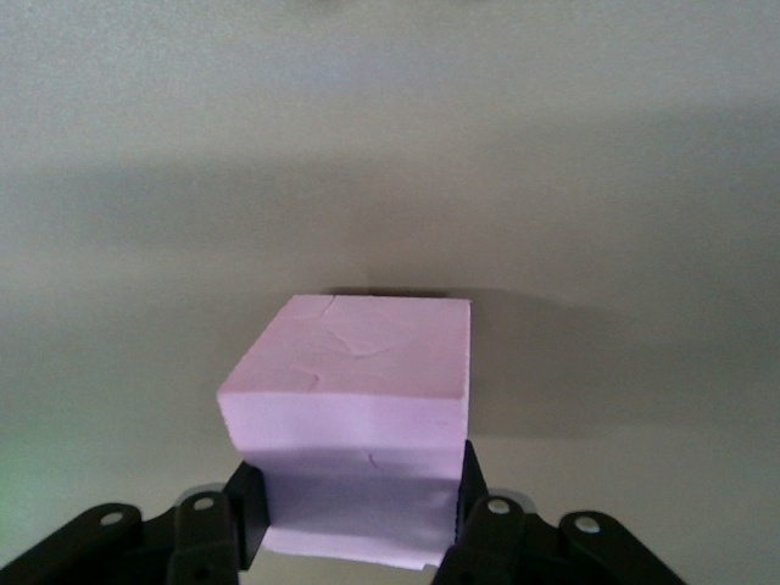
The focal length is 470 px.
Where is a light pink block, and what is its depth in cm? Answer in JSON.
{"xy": [345, 402], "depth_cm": 11.3}
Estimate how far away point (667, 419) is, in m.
0.195
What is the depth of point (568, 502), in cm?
22.1
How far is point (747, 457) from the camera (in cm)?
20.0
